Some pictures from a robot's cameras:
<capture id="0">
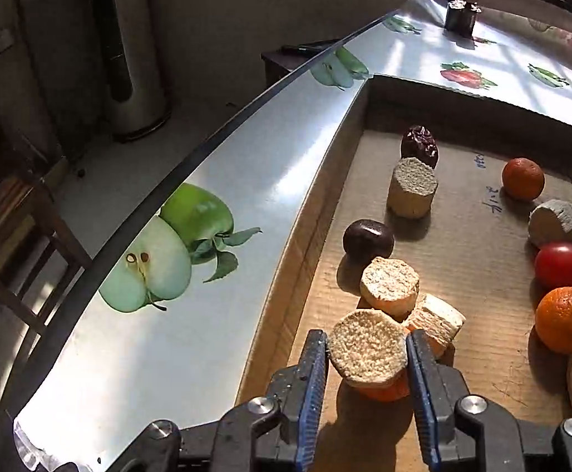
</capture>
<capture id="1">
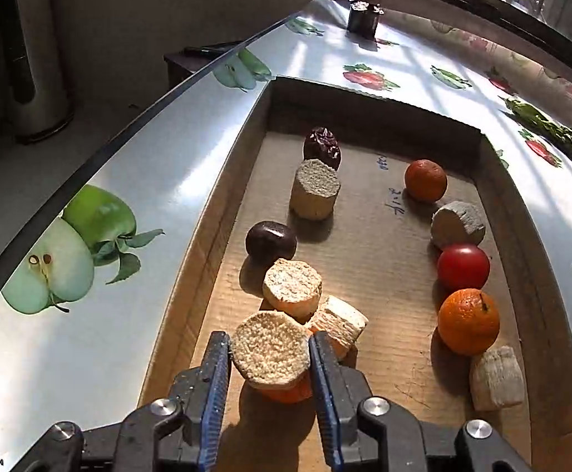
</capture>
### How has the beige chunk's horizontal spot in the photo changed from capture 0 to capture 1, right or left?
left

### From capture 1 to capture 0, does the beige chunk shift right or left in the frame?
right

